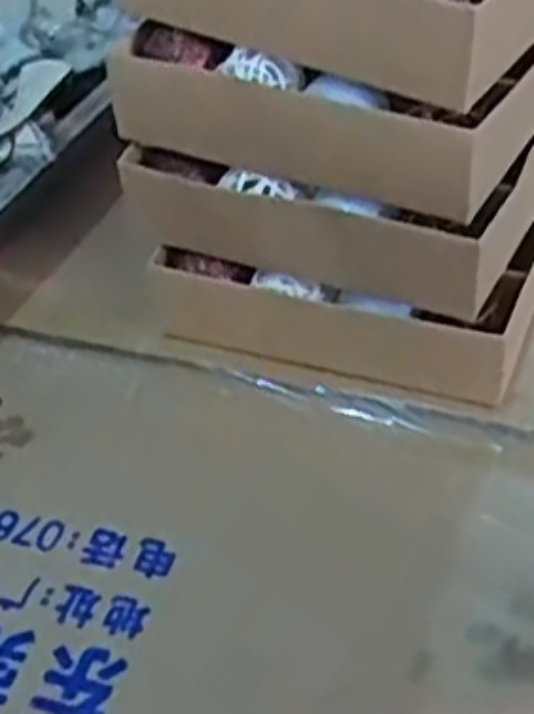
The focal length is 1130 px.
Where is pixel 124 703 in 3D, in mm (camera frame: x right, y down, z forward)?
(-51, 125, 399)

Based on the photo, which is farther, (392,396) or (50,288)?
(50,288)

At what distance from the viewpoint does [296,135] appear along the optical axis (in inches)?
17.74

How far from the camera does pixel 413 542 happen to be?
0.459m

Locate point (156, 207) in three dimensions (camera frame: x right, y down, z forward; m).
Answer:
(-0.048, -0.065, 0.497)

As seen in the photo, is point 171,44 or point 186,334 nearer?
point 171,44

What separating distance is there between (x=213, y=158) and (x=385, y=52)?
0.272 ft

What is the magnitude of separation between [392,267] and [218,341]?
0.305 feet

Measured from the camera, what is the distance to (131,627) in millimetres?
423

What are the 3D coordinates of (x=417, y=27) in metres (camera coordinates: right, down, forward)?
(0.060, -0.132, 0.466)

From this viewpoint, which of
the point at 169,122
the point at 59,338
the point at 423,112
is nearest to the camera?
the point at 423,112

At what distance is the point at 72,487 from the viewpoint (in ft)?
1.554

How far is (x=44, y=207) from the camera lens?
632mm

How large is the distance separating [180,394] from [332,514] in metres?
0.091

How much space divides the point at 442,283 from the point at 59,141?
23.4 cm

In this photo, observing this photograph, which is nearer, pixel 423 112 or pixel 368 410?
pixel 423 112

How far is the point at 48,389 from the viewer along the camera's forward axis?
20.19 inches

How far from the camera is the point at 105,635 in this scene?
420 millimetres

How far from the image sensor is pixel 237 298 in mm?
499

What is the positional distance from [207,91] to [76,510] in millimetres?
177

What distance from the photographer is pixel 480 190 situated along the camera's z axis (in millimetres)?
505

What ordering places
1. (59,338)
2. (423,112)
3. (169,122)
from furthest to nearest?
1. (59,338)
2. (169,122)
3. (423,112)

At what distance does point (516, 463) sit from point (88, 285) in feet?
0.712
